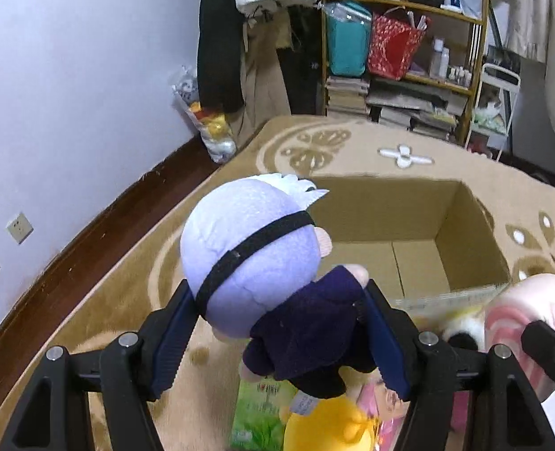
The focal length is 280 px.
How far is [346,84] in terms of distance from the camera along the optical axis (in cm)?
105.2

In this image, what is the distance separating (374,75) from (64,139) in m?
1.266

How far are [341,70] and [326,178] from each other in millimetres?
968

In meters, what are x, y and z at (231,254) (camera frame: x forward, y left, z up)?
(0.097, 0.016, -0.011)

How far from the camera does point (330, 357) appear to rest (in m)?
0.087

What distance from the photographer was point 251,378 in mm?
106

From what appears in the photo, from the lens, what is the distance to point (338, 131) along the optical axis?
600 mm

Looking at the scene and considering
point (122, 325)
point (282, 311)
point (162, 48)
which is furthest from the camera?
point (162, 48)

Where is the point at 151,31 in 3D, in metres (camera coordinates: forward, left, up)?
(0.828, 0.519, 0.782)

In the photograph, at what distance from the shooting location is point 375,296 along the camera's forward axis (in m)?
0.098

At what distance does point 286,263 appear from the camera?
9.9cm

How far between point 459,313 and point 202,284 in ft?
0.797

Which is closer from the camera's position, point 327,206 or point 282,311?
point 282,311

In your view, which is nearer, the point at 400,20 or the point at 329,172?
the point at 329,172

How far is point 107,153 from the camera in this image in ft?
3.021

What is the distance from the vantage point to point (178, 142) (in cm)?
124.1

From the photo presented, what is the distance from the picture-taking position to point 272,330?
0.096 meters

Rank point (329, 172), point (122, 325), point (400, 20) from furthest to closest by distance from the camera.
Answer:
point (400, 20), point (329, 172), point (122, 325)

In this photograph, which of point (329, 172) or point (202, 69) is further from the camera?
point (202, 69)

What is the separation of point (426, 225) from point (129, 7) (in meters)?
1.182

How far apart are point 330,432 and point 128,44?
3.994ft

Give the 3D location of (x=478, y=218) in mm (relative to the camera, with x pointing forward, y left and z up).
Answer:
(239, -217, 5)
